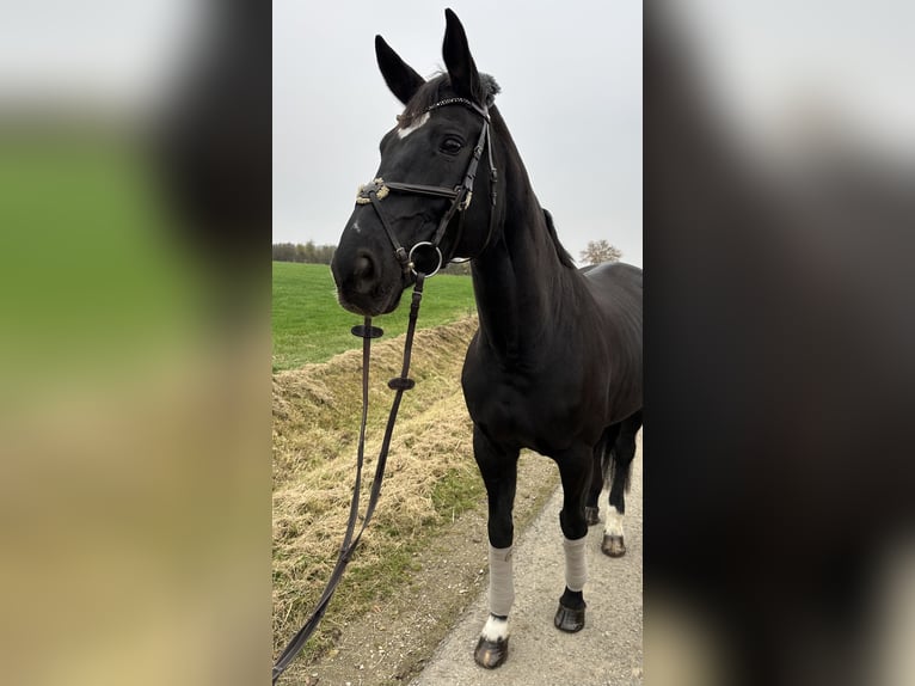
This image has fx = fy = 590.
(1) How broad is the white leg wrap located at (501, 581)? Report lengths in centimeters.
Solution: 8.7 cm
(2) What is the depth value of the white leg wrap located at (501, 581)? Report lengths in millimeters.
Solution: 2137 mm
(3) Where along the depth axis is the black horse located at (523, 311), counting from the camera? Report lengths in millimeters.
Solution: 1784 mm
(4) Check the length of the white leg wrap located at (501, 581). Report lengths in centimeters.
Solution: 24.8 cm
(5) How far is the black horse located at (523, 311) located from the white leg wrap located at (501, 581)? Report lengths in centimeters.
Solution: 102.6 cm
